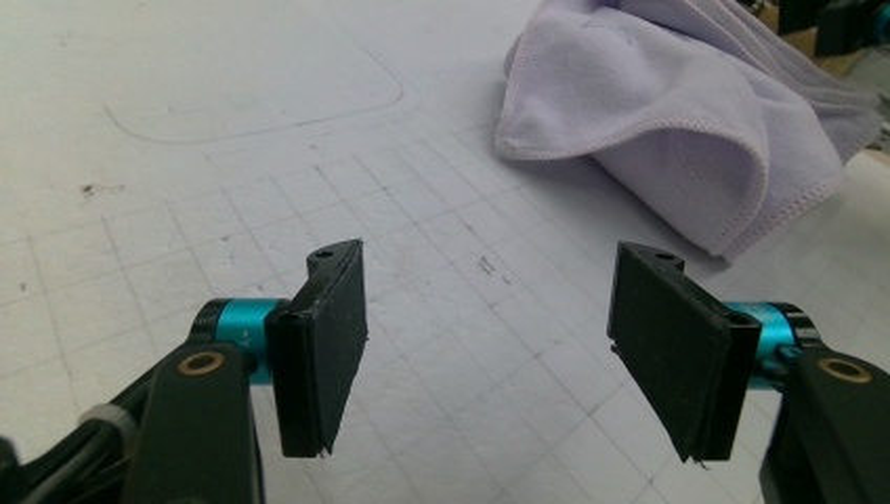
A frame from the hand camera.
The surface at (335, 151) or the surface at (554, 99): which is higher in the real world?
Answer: The surface at (554, 99) is higher.
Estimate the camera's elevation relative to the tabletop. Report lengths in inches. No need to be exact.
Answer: The camera is at 5 inches.
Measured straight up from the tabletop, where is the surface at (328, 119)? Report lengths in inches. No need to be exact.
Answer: Its height is 0 inches.
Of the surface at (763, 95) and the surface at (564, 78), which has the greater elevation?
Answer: The surface at (763, 95) is higher.
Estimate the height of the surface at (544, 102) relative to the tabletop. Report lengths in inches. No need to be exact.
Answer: Its height is 1 inch.
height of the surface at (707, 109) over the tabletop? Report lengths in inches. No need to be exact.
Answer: Its height is 2 inches.
